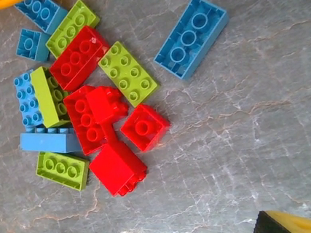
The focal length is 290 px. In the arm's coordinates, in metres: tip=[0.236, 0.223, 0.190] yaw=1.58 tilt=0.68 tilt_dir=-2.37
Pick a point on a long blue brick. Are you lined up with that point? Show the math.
Long blue brick: at (192, 35)
Where the gripper would land, going straight down: (222, 160)
Offset right in the image ~ -0.021 m
Offset up in the image ~ 0.108 m
Image right, in the arm's axes = (cos(yaw), sin(yaw)) = (cos(1.58), sin(1.58)) = (-0.009, 1.000)
Image up, in the arm's axes = (-sin(yaw), cos(yaw)) = (-1.000, -0.009)
Move = offset right * image right + offset up * image up = -0.021 * (-0.009, 1.000) + 0.108 * (-1.000, -0.009) = (-0.108, -0.022) m
New position = tip + move = (0.236, 0.223) + (-0.108, -0.022) = (0.128, 0.201) m
Distance to move = sqrt((-0.108)**2 + (-0.022)**2) = 0.110 m
Lined up (within 0.02 m)? 0.110 >= 0.02, so no
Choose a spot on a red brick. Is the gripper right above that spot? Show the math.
Red brick: at (118, 166)
Where the gripper would land, going straight down: (222, 160)
Offset right in the image ~ -0.084 m
Offset up in the image ~ -0.007 m
Image right, in the arm's axes = (cos(yaw), sin(yaw)) = (cos(1.58), sin(1.58)) = (-0.009, 1.000)
Image up, in the arm's axes = (-sin(yaw), cos(yaw)) = (-1.000, -0.009)
Move = offset right * image right + offset up * image up = -0.084 * (-0.009, 1.000) + (-0.007) * (-1.000, -0.009) = (0.008, -0.084) m
New position = tip + move = (0.236, 0.223) + (0.008, -0.084) = (0.244, 0.139) m
Distance to move = sqrt(0.008**2 + (-0.084)**2) = 0.084 m
Lined up (within 0.02 m)? 0.084 >= 0.02, so no
